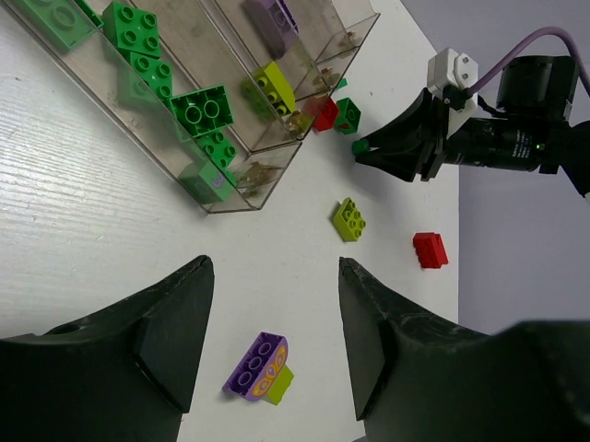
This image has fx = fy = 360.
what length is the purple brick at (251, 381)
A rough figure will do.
roughly 62 millimetres
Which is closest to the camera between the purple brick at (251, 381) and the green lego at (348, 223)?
the purple brick
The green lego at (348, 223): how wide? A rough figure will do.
roughly 35 millimetres
